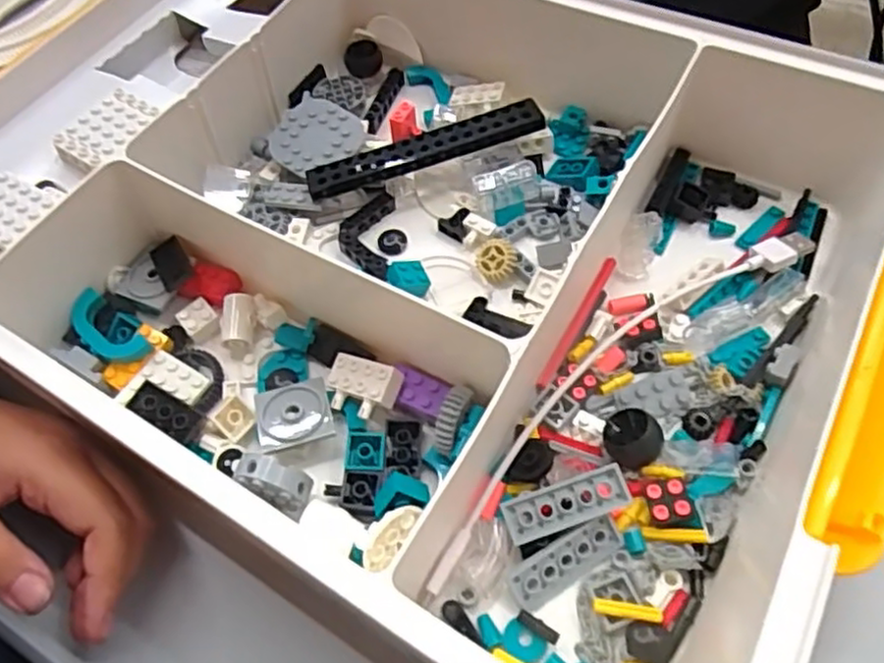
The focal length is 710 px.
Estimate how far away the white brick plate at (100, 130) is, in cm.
34.8
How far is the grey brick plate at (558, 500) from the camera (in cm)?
26.9
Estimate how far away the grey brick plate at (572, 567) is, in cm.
26.7
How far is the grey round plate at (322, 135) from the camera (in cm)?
39.2
